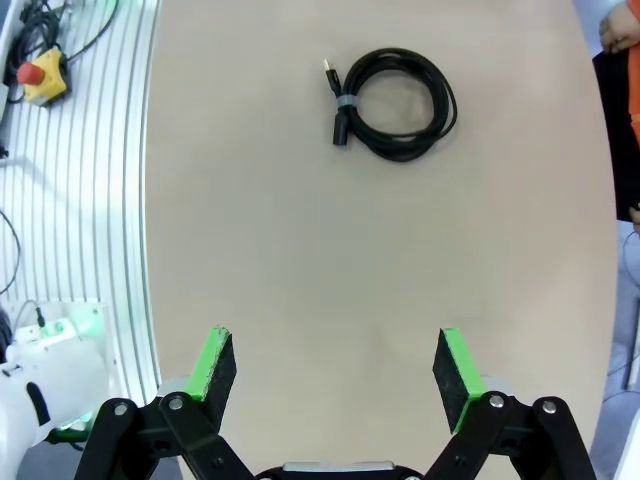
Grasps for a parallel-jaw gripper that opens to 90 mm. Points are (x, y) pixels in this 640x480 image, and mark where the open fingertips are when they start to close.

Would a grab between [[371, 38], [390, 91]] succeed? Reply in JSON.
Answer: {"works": true}

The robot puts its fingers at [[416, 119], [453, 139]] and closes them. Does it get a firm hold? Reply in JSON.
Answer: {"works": true}

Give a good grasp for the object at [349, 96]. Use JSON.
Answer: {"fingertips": [[323, 65], [370, 91]]}

